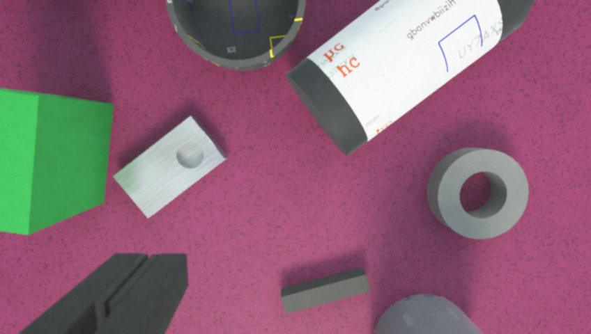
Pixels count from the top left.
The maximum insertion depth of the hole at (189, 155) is 0.6 cm.
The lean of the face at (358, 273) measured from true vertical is 1 deg.
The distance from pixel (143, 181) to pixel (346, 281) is 15.5 cm.
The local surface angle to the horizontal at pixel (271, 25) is 0 deg.
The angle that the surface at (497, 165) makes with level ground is 0 deg.
